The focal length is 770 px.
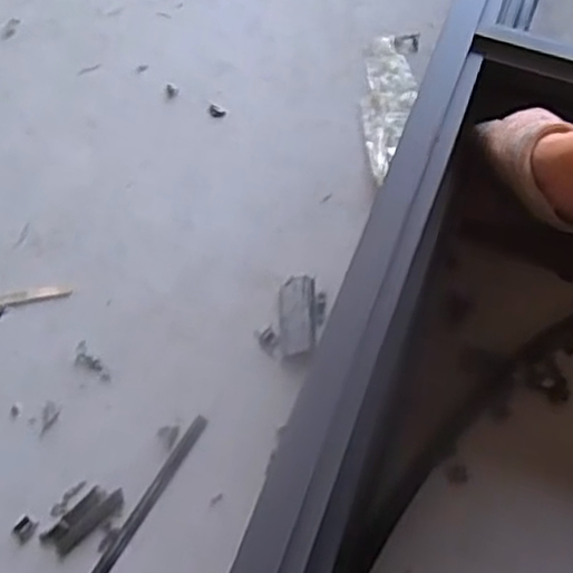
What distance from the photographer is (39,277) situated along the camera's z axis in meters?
0.786

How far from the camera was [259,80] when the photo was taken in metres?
0.864

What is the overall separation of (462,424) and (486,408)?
2.6 centimetres

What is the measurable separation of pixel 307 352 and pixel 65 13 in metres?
0.531

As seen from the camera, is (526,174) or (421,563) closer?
(526,174)

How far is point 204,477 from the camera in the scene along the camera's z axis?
0.705 meters

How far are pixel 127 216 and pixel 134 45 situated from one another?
0.239 meters

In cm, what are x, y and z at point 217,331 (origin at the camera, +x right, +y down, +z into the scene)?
(-6.4, 3.9, 75.8)

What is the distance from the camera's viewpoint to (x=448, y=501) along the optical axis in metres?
0.682

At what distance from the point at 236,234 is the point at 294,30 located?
10.96 inches

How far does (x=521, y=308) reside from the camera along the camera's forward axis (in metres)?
0.733

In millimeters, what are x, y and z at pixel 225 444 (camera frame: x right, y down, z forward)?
(-52, 134, 715)

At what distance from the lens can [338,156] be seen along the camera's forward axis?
81.7cm

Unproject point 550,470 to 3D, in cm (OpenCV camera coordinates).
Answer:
(22.1, 15.0, 67.1)

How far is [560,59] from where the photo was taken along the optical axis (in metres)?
0.564

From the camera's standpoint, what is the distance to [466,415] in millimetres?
693

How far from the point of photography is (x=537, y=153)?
491mm

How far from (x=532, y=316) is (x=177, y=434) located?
0.341 m

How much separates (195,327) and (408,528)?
26.1 centimetres
